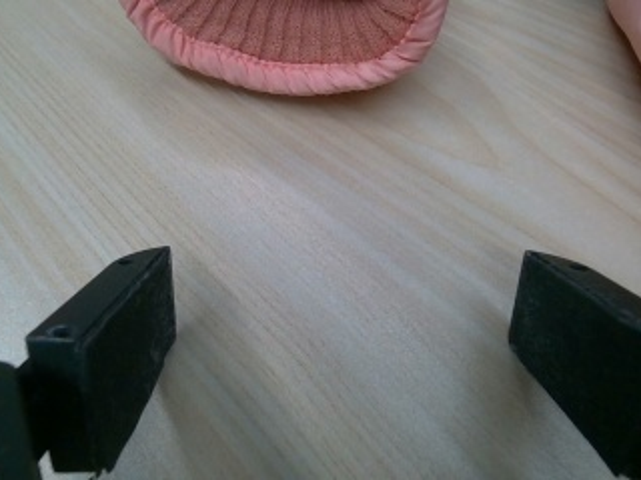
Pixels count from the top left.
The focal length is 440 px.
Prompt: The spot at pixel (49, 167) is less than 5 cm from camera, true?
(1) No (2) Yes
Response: 1

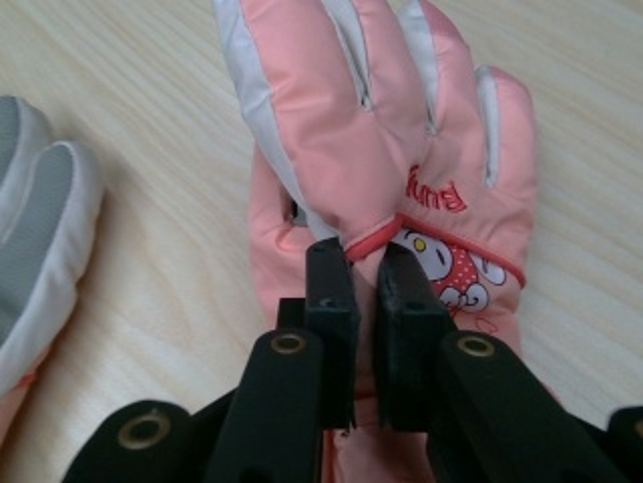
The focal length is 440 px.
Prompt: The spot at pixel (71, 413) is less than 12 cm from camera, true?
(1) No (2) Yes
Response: 1

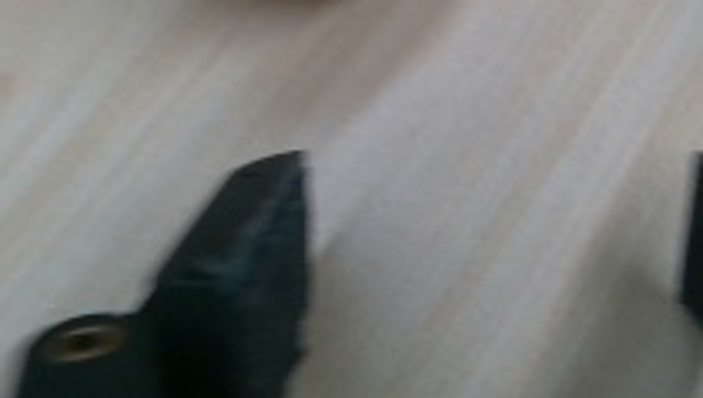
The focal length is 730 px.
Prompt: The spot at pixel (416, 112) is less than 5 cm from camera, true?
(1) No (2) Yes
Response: 1

